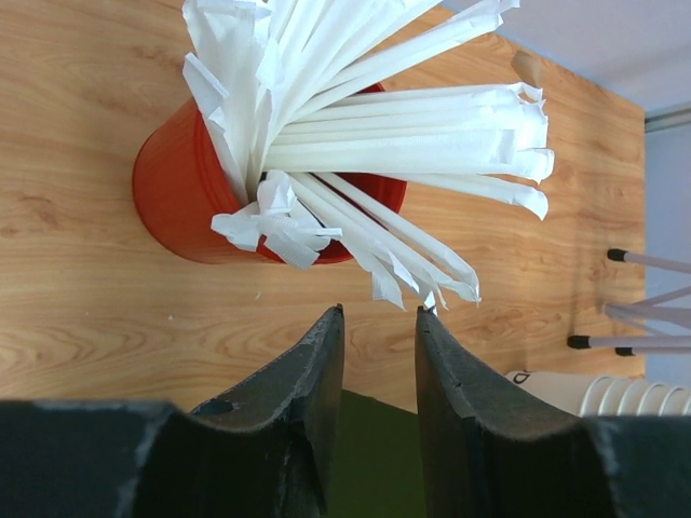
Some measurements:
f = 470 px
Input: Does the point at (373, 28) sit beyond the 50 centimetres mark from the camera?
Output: no
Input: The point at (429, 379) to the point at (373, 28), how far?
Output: That's roughly 15 centimetres.
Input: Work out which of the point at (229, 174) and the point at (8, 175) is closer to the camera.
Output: The point at (229, 174) is closer to the camera.
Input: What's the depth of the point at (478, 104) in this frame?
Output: 20 centimetres.
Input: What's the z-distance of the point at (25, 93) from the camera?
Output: The depth is 29 centimetres.
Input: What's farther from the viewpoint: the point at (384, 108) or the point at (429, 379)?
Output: The point at (384, 108) is farther.
